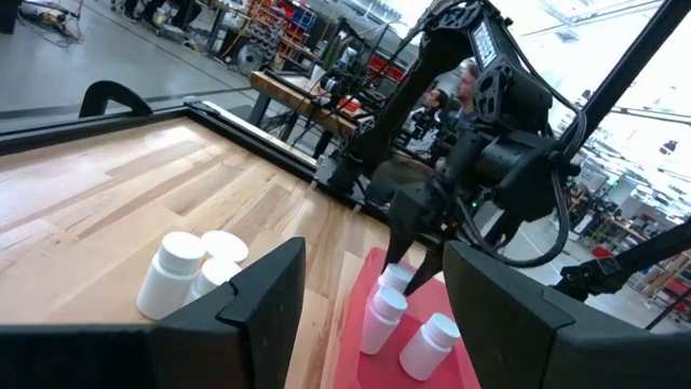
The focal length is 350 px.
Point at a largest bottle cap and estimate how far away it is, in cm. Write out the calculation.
Position in the image: (180, 250)
Edges: (162, 244), (200, 260)
Span in pixels = √((200 - 162)² + (260 - 244)²) = 41 px
Real span ≈ 3.3 cm
Distance = focal length × real span / span in pixels = 350 × 3.3 / 41 = 28.2 cm
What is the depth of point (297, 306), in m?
0.094
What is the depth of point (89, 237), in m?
0.341
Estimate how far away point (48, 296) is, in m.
0.273
